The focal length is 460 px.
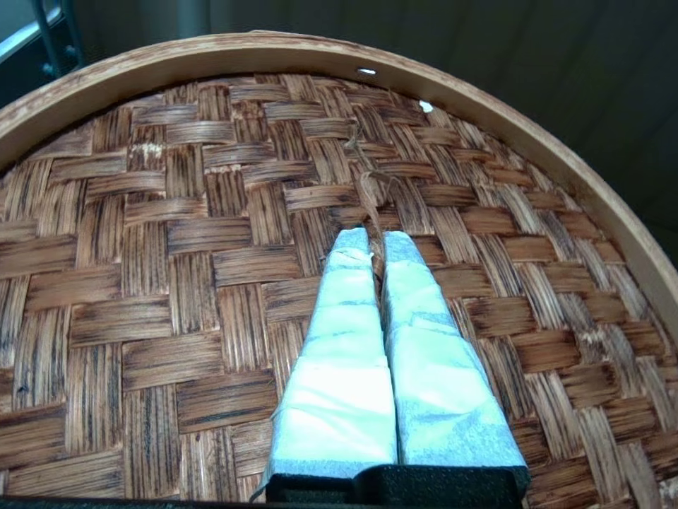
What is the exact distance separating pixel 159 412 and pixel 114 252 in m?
0.051

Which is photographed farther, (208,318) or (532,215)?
(532,215)

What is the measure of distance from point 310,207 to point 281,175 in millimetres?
18

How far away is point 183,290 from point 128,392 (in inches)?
1.21

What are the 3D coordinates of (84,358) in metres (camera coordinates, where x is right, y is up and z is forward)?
(-0.068, -0.028, 0.120)

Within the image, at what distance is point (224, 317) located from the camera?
0.129 meters

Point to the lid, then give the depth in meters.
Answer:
(177,269), 0.135 meters

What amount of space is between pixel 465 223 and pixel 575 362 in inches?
2.36

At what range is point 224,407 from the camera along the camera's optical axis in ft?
0.390

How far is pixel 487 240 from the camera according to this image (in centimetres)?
16.8

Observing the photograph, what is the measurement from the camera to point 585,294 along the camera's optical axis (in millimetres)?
162

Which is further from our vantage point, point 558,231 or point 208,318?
point 558,231

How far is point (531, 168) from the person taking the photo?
195 mm

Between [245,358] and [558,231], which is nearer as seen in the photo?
[245,358]

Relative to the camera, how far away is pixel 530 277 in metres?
0.161

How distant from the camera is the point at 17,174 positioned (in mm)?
151

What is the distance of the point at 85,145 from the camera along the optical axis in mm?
161

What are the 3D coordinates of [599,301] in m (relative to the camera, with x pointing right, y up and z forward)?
(0.091, -0.016, 0.161)
